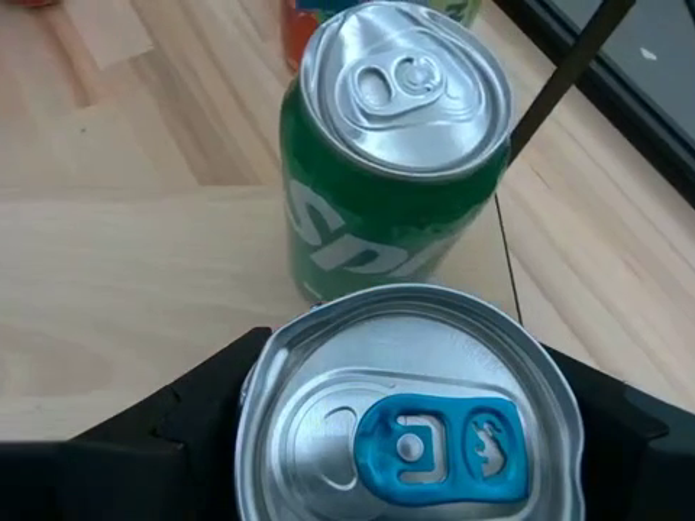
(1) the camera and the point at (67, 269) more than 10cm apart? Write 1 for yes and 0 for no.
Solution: 1
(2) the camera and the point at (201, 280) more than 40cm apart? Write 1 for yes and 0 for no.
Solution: 0
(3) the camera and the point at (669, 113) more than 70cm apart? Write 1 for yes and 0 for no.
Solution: 0
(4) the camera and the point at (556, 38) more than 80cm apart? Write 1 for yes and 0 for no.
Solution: 0
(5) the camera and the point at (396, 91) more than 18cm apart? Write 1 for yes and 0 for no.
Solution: 0
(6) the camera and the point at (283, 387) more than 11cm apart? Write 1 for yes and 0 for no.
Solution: 0
